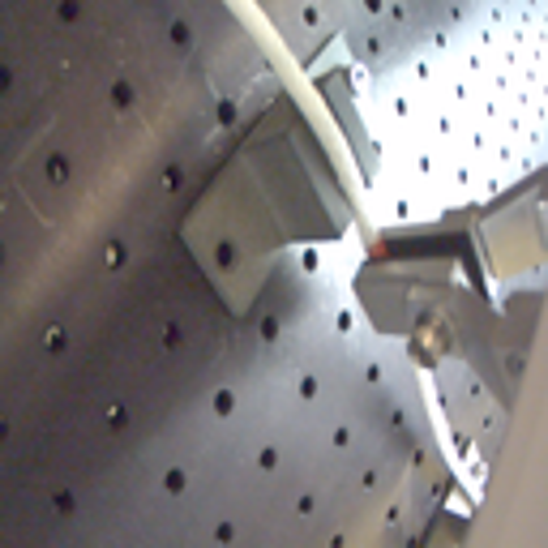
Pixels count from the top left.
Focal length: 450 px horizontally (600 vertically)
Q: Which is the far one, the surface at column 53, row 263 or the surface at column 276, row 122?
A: The surface at column 276, row 122
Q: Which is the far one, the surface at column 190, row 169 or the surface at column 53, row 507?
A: The surface at column 190, row 169
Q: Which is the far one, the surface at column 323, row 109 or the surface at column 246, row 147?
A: The surface at column 246, row 147
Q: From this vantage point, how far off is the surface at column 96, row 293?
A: Roughly 118 mm
